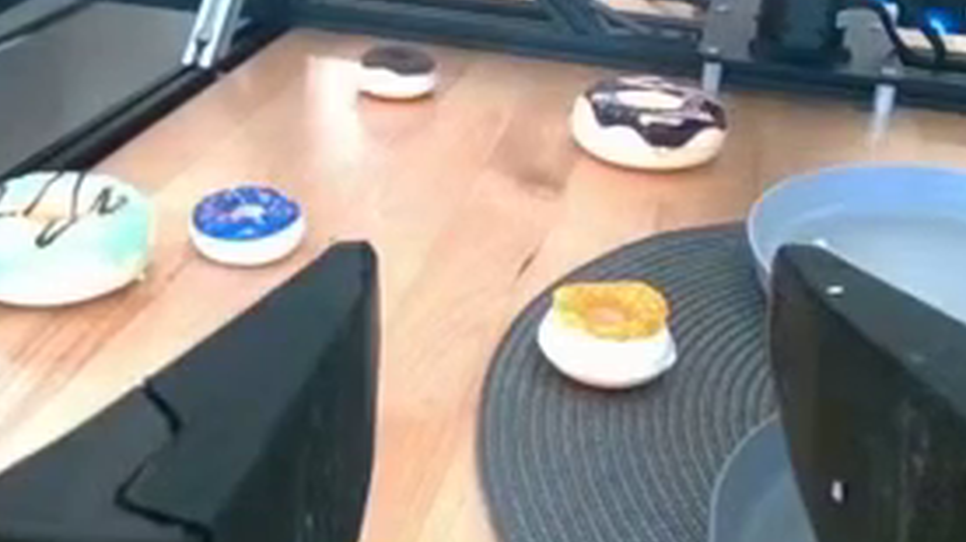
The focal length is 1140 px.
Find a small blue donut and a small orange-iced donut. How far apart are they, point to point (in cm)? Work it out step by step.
Small blue donut: pixel (250, 218), depth ≈ 50.0 cm
Small orange-iced donut: pixel (610, 333), depth ≈ 41.1 cm
Difference in the image plane ≈ 15.1 cm
Depth difference = 50.0 - 41.1 = 8.9 cm
Straight-line distance = √(difference in the image plane² + depth difference²) = √(15.1² + 8.9²) = 17.5 cm
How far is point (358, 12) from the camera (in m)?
0.801
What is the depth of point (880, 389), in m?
0.083
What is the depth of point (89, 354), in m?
0.413
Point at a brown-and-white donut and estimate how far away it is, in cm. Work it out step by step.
Location: (656, 124)
Edge pixels: (572, 125), (726, 125)
Span in pixels = 726 - 572 = 154 px
True span ≈ 8.4 cm
Depth = focal length × true span / span in pixels = 1140 × 8.4 / 154 = 62.2 cm
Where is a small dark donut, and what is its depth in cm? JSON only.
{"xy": [397, 75], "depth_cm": 69.0}
